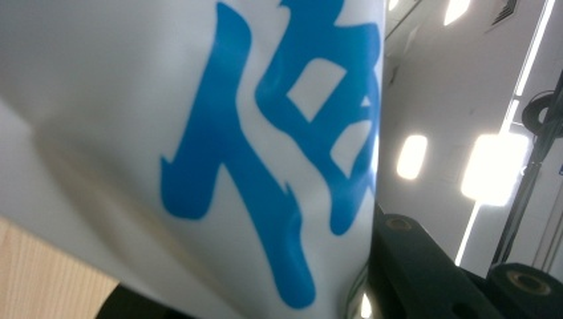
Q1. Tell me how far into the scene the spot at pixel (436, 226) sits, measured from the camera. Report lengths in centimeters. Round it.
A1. About 182 centimeters.

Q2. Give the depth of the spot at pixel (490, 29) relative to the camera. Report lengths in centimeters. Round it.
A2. About 188 centimeters.

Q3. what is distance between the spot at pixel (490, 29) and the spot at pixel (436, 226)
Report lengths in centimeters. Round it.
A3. About 134 centimeters.

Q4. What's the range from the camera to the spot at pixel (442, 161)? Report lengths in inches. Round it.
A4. About 75 inches.

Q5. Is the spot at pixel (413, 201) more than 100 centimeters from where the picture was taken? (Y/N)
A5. Y.

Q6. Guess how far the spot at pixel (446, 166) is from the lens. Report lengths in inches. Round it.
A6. About 73 inches.

